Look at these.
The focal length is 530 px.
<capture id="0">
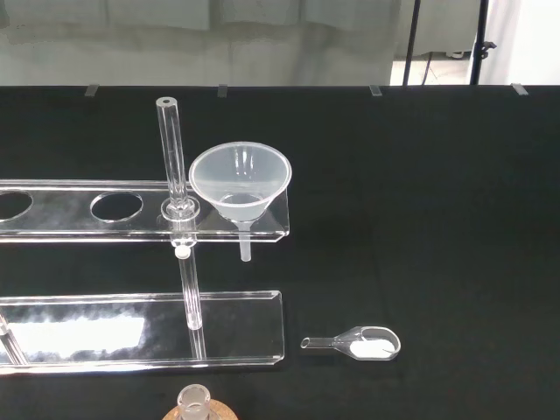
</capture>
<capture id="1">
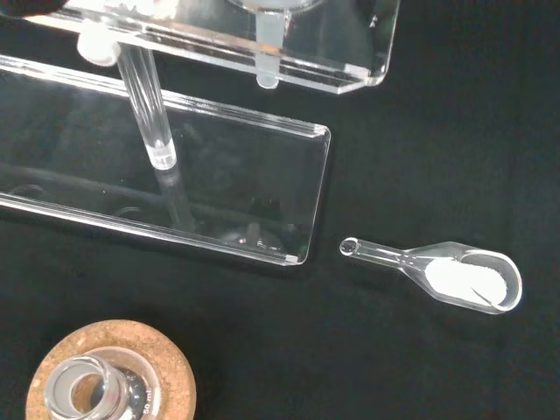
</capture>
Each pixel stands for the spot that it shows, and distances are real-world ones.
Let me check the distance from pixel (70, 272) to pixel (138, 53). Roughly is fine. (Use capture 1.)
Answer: 14 cm
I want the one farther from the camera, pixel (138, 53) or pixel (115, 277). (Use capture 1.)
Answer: Pixel (115, 277)
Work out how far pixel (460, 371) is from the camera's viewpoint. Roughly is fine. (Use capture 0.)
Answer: 57 cm
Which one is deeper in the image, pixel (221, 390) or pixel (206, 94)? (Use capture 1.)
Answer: Pixel (206, 94)
